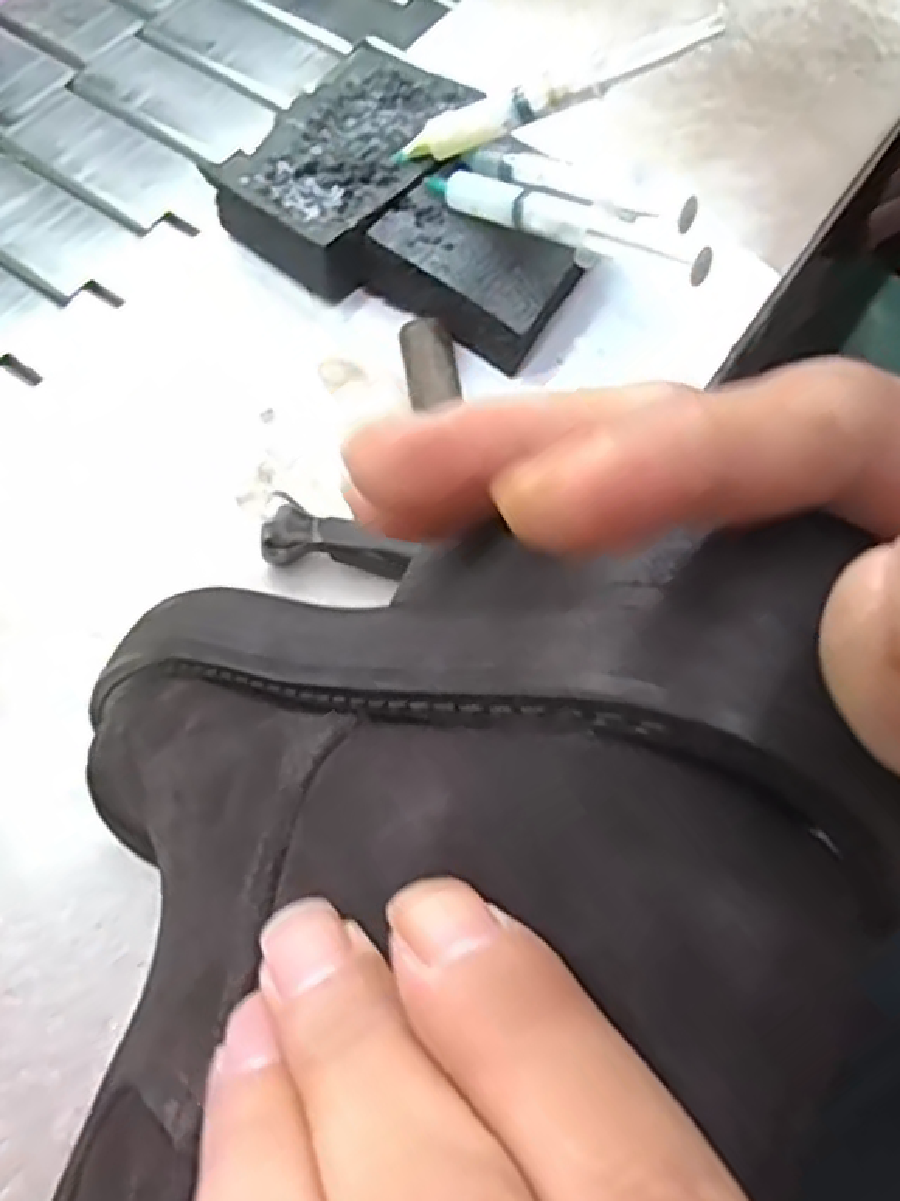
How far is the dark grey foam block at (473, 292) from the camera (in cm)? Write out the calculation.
Edges: (381, 216), (551, 319)
True size ≈ 9.3 cm
Apparent size = √((551 - 381)² + (319 - 216)²) = 199 px
Focal length ≈ 920 px
Distance = focal length × true size / apparent size = 920 × 9.3 / 199 = 43.0 cm
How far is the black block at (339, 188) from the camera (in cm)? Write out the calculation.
Edges: (396, 56), (267, 262)
True size ≈ 11.9 cm
Apparent size = √((396 - 267)² + (262 - 56)²) = 243 px
Distance = focal length × true size / apparent size = 920 × 11.9 / 243 = 45.1 cm
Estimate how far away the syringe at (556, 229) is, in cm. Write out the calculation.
Edges: (426, 179), (712, 267)
True size ≈ 12.8 cm
Apparent size = √((712 - 426)² + (267 - 179)²) = 299 px
Distance = focal length × true size / apparent size = 920 × 12.8 / 299 = 39.4 cm
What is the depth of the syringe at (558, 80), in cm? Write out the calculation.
Edges: (393, 157), (723, 21)
True size ≈ 15.8 cm
Apparent size = √((723 - 393)² + (157 - 21)²) = 357 px
Distance = focal length × true size / apparent size = 920 × 15.8 / 357 = 40.7 cm
